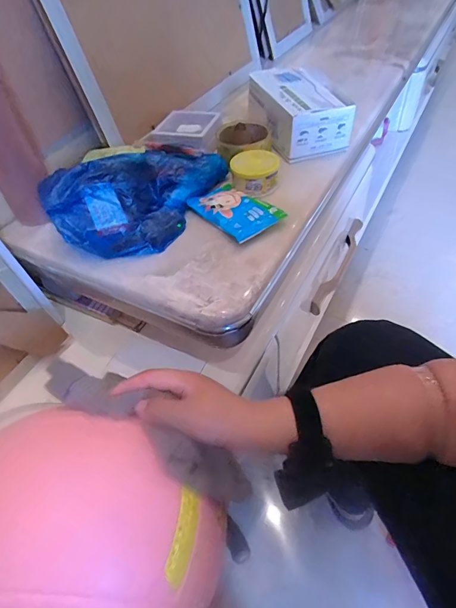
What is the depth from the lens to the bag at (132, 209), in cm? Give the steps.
Edge pixels: (40, 203), (227, 172)
True size across the line of sight ≈ 23.3 cm
Size in pixels = √((227 − 40)² + (203 − 172)²) = 190 px
Focal length ≈ 370 px
Distance from the camera = focal length × true size / size in pixels = 370 × 23.3 / 190 = 45.4 cm
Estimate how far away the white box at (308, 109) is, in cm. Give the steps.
Edge pixels: (250, 111), (355, 111)
True size across the line of sight ≈ 16.6 cm
Size in pixels = 355 − 250 = 105 px
Distance from the camera = focal length × true size / size in pixels = 370 × 16.6 / 105 = 58.5 cm
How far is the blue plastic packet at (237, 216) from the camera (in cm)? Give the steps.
Edge pixels: (187, 202), (286, 215)
True size across the line of sight ≈ 12.9 cm
Size in pixels = √((286 − 187)² + (215 − 202)²) = 100 px
Distance from the camera = focal length × true size / size in pixels = 370 × 12.9 / 100 = 47.7 cm
